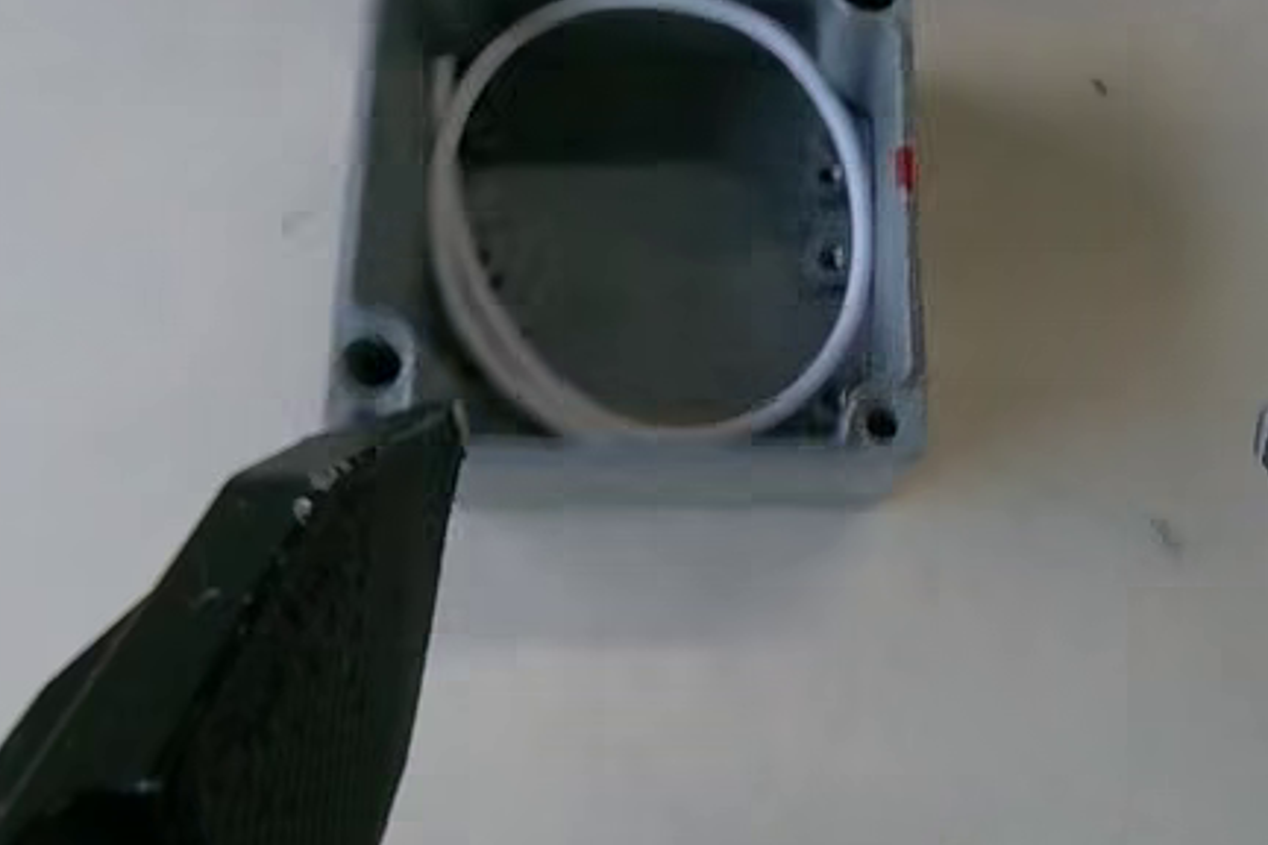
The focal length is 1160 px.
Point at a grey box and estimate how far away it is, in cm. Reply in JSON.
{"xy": [656, 203], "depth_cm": 17.7}
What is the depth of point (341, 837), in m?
0.07
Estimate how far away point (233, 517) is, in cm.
7.0
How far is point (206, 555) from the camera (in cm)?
6.7
